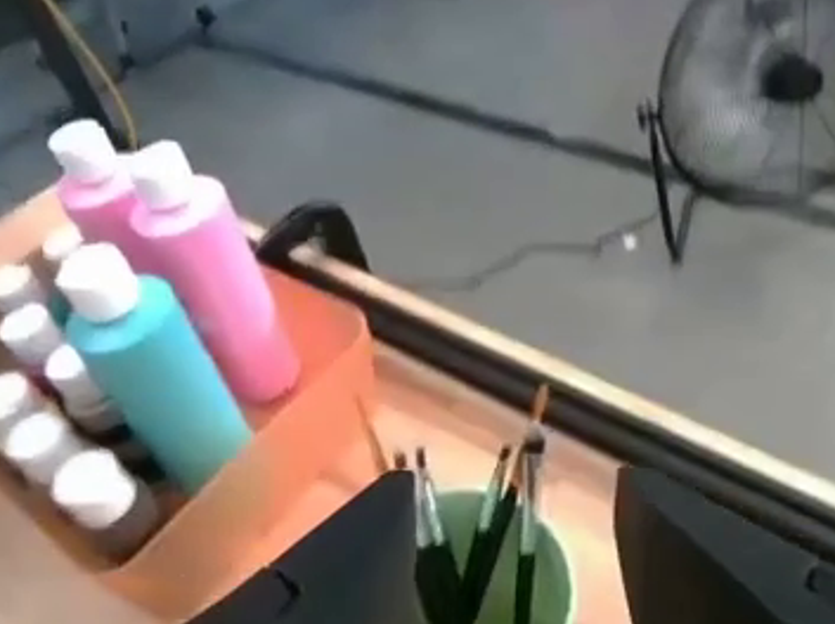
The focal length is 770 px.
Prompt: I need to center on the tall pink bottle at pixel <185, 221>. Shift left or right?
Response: Left.

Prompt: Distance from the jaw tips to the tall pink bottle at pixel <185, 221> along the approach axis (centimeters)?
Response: Around 28.3 centimeters.

